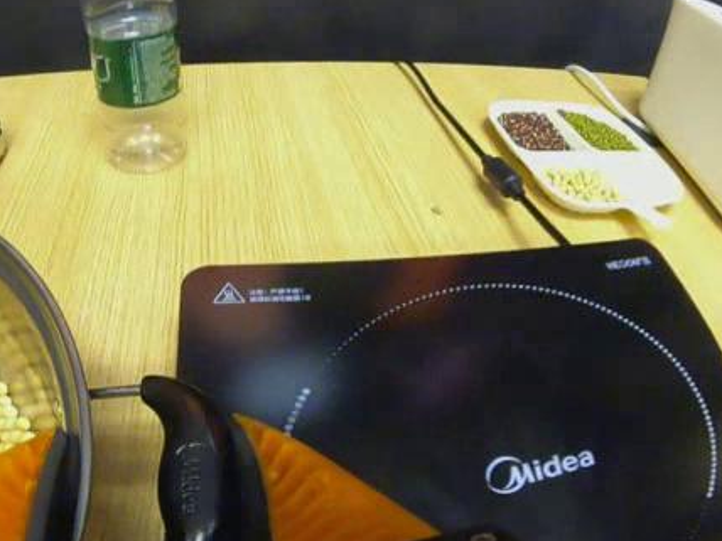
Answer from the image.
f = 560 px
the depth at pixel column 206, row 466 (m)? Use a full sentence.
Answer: Pixel column 206, row 466 appears at a camera distance of 0.114 metres.
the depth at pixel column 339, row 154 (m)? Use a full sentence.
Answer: Pixel column 339, row 154 appears at a camera distance of 0.407 metres.
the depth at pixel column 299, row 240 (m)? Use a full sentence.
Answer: Pixel column 299, row 240 appears at a camera distance of 0.332 metres.
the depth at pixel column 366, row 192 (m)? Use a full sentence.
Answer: Pixel column 366, row 192 appears at a camera distance of 0.375 metres.
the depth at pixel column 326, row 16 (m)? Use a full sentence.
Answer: Pixel column 326, row 16 appears at a camera distance of 0.542 metres.
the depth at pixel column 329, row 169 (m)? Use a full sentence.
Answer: Pixel column 329, row 169 appears at a camera distance of 0.391 metres.
